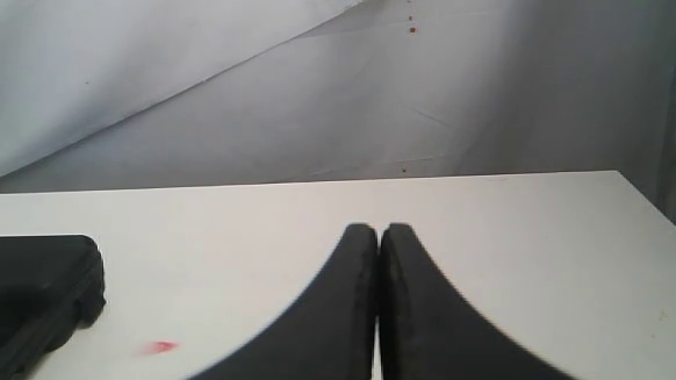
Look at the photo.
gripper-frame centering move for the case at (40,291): 9.5 inches to the left, 7.2 inches down.
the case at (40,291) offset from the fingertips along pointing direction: 10.3 inches.
